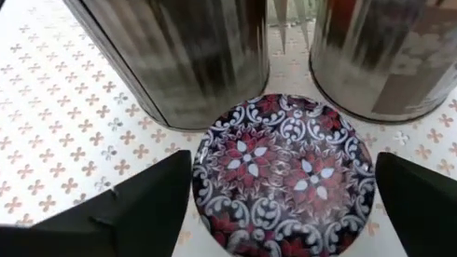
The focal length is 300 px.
[INFO] the dark patterned red-and-white holder at x=283, y=179 distance from fingertips: 18 mm
